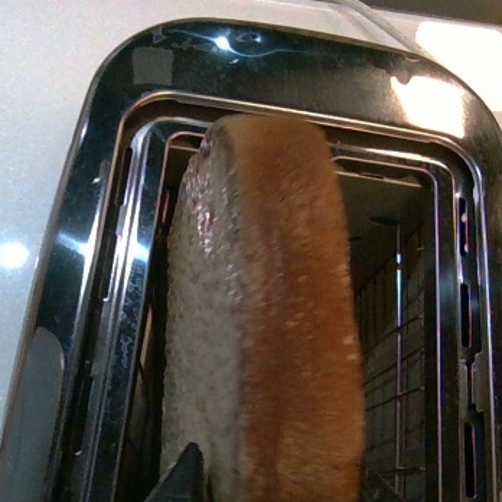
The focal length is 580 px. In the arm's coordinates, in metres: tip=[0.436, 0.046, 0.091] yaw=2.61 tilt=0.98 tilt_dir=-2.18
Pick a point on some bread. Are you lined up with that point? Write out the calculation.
Bread: at (266, 316)
Where the gripper would land if lowered vertically: (267, 465)
Offset right in the picture ≈ -0.006 m
Offset up in the picture ≈ 0.015 m
Picture right, in the arm's axes = (cos(yaw), sin(yaw)) = (cos(2.61), sin(2.61)) = (-0.862, 0.507)
Picture up, in the arm's axes = (-sin(yaw), cos(yaw)) = (-0.507, -0.862)
Move = offset right · picture right + offset up · picture up = -0.006 · (-0.862, 0.507) + 0.015 · (-0.507, -0.862) = (-0.002, -0.016) m
Goal = tip + move = (0.436, 0.046) + (-0.002, -0.016) = (0.434, 0.030) m
Distance to move = √((-0.002)² + (-0.016)²) = 0.016 m
Lined up (within 0.02 m)? 0.016 < 0.02, so yes
